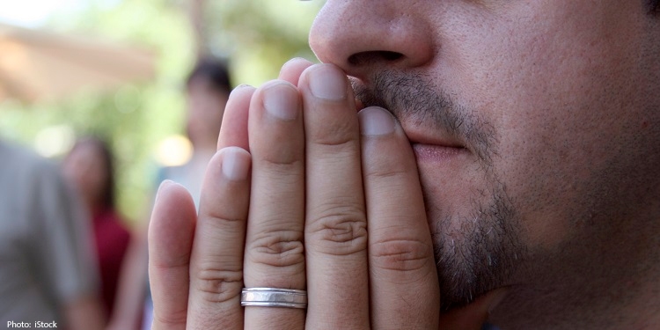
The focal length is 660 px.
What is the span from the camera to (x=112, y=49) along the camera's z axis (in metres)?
8.75

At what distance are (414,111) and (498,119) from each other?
0.19 metres

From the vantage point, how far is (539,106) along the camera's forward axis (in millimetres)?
1426

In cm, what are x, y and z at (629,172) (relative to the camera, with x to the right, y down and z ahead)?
(69, 2, 151)

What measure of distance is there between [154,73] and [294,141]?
8.28 m

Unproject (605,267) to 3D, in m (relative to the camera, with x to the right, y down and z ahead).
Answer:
(0.68, 0.25, 1.62)

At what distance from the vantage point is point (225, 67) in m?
4.59

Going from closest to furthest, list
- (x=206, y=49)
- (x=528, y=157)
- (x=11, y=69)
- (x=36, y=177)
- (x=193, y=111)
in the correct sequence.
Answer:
(x=528, y=157), (x=36, y=177), (x=193, y=111), (x=11, y=69), (x=206, y=49)

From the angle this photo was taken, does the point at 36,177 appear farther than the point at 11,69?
No

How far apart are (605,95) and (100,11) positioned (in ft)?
74.3

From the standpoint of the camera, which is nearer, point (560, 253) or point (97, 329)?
point (560, 253)

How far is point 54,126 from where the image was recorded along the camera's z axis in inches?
807

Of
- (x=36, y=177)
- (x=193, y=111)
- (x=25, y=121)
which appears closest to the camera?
(x=36, y=177)

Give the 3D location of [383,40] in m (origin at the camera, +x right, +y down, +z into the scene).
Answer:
(0.12, -0.29, 1.51)

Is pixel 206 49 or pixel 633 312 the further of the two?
pixel 206 49

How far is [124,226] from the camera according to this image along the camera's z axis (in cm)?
607

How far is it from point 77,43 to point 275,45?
11.8 meters

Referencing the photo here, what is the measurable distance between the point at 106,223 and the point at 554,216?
5212mm

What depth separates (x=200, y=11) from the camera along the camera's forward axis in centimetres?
1436

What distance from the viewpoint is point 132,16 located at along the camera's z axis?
65.9 ft

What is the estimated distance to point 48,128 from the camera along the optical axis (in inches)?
813

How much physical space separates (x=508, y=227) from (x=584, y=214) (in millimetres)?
190

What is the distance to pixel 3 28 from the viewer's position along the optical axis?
732 cm
